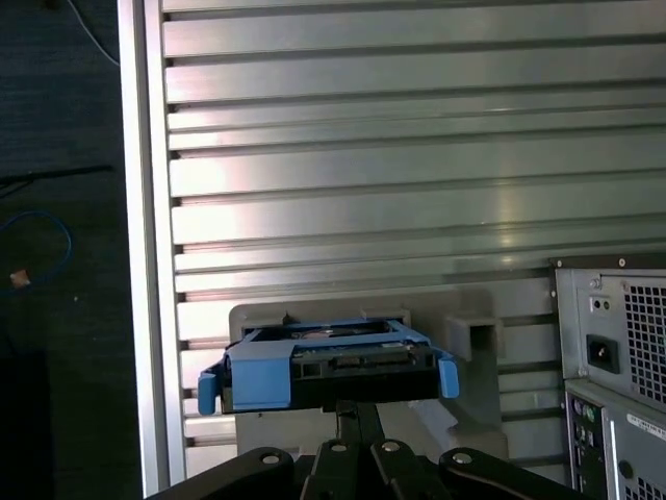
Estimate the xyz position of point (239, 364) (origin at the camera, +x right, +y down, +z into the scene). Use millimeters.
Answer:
(-42, 49, 183)

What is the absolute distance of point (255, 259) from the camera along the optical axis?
34.2cm

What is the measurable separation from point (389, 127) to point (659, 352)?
0.815 feet

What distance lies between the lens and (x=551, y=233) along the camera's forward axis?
0.349 metres

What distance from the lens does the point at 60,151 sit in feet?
3.785

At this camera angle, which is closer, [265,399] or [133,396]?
[265,399]

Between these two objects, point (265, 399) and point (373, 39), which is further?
point (373, 39)

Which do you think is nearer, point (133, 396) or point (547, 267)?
point (547, 267)

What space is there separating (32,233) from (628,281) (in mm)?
1353

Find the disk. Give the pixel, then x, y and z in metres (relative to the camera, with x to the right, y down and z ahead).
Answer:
(324, 365), at (-0.004, 0.050, 0.187)

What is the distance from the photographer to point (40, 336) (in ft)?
3.691

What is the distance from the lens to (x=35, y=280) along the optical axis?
113.2cm

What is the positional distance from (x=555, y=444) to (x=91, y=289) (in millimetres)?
1170

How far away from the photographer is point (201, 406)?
17.4 centimetres

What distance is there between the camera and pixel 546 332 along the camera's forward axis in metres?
0.346

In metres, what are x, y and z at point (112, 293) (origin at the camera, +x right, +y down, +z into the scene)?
(-0.612, 0.107, 1.134)

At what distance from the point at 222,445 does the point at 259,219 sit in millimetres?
188

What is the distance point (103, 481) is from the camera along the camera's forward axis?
3.665ft
